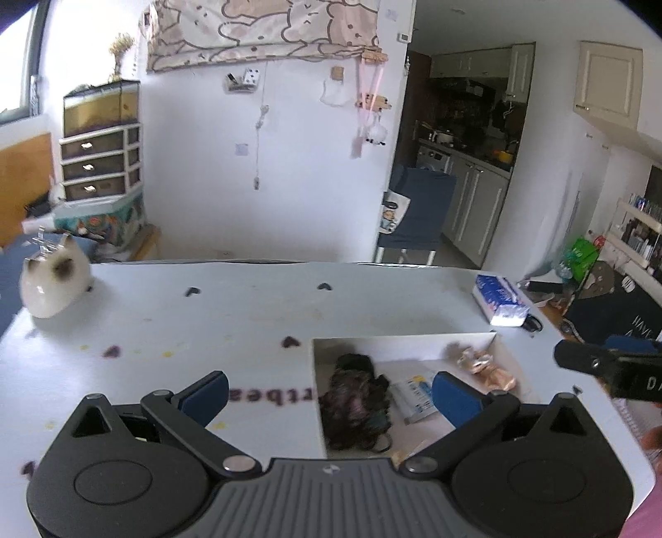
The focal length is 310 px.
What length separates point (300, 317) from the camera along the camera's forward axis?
522 mm

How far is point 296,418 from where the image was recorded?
36.2cm

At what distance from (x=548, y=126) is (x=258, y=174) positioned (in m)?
1.760

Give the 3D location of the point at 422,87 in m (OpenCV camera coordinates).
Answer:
(1.046, -2.450, 2.786)

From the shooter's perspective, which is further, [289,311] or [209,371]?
[289,311]

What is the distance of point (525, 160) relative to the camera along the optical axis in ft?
5.249

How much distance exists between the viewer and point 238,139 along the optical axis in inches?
45.09

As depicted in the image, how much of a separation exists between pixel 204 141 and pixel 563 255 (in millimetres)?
2199

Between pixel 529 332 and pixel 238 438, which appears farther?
pixel 529 332

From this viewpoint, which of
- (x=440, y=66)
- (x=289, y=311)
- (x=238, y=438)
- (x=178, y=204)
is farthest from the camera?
(x=440, y=66)

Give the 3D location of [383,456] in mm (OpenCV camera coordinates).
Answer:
(61, 179, 324)

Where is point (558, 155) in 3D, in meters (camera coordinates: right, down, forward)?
(1.370, -0.883, 1.326)

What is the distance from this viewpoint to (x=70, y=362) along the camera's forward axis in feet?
1.151

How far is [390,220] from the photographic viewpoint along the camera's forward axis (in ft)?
5.037

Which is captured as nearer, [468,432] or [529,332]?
[468,432]

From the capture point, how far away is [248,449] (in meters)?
0.316

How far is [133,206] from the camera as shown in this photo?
1077mm

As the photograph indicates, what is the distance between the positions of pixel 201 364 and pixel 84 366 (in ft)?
0.657

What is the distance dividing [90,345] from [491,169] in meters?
2.501

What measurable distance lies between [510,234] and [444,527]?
2.237m

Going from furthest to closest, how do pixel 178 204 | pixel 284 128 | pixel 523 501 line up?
pixel 178 204, pixel 284 128, pixel 523 501

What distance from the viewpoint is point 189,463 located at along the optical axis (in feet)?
0.188

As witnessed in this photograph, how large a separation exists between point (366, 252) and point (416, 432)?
1316 mm
